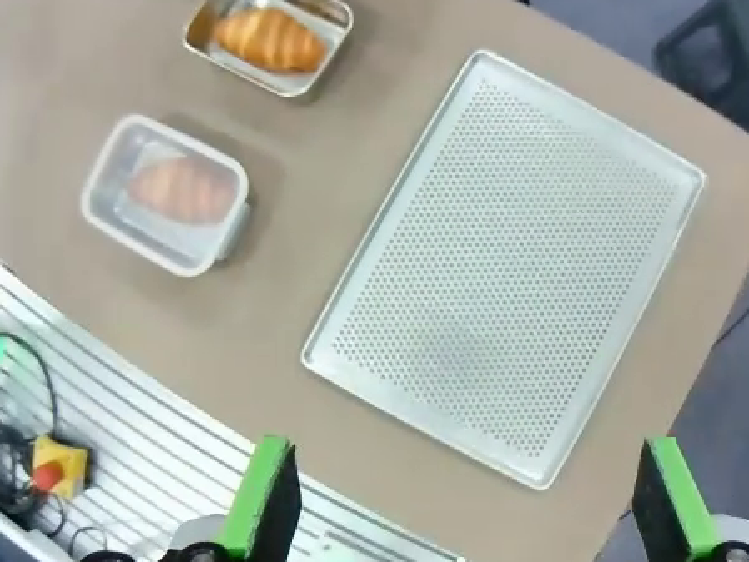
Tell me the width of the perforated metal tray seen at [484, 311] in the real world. 30.6 cm
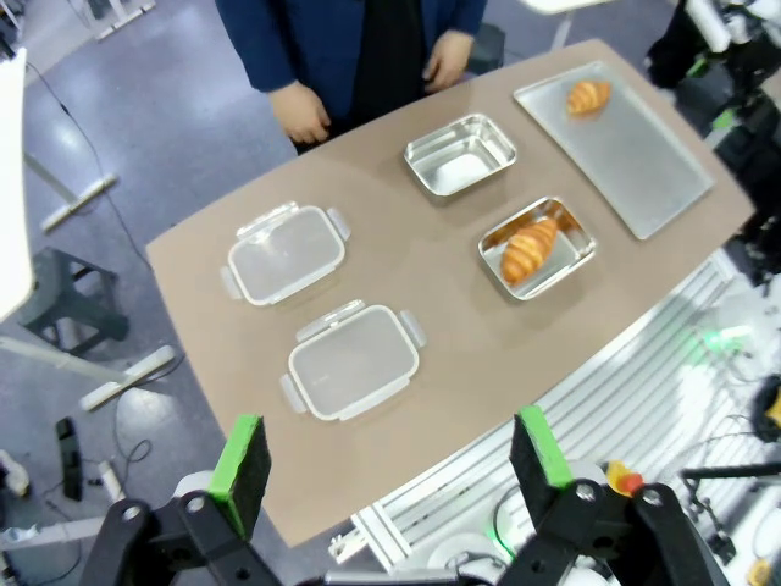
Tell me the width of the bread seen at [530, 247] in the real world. 6.9 cm
